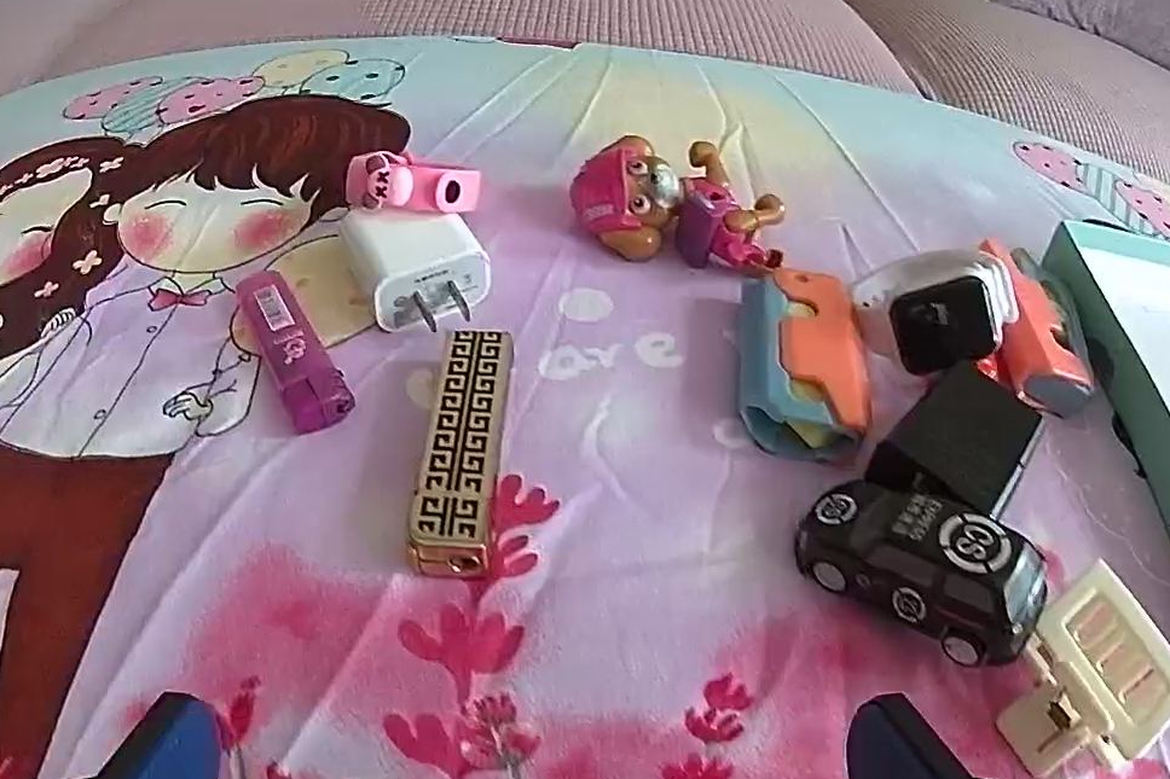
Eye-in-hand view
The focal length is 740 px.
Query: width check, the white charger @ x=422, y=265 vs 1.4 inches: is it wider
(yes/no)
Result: Yes.
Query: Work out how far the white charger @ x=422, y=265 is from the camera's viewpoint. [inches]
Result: 9.2 inches.
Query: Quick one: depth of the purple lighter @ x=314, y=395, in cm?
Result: 21.7 centimetres.
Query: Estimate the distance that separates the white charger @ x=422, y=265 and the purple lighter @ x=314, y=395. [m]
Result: 0.057 metres.
